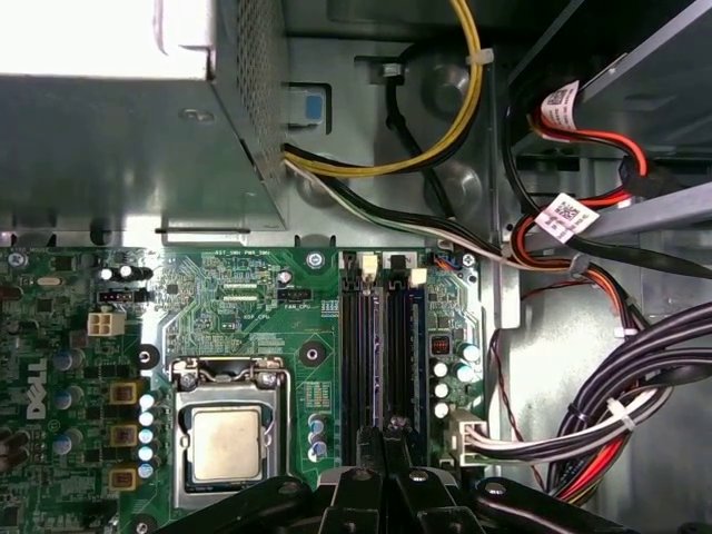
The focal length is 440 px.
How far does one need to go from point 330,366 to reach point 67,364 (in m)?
0.115

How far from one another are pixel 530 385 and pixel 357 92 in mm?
173

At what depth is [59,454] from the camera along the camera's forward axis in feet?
0.626

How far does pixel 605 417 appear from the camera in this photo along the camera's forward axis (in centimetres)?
16.0

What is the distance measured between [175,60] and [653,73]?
14.5 cm

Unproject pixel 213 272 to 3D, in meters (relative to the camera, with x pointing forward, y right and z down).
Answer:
(0.202, -0.065, -0.001)

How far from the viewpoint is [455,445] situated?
0.186m

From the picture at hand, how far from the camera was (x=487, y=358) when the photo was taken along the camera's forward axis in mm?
218

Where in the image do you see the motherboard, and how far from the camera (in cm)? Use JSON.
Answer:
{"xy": [239, 294], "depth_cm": 20.2}

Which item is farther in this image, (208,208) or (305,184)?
(305,184)

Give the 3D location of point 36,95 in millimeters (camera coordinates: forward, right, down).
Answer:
(69, -50, -28)

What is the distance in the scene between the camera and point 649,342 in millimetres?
156

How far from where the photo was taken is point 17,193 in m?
0.133

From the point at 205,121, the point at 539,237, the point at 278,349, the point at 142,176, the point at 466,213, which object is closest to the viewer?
the point at 205,121

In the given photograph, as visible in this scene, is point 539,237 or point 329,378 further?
point 329,378

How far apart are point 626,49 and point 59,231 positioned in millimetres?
238

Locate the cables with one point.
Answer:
[623, 415]

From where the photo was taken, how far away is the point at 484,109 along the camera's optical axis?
0.225m

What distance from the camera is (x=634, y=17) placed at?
0.132 meters
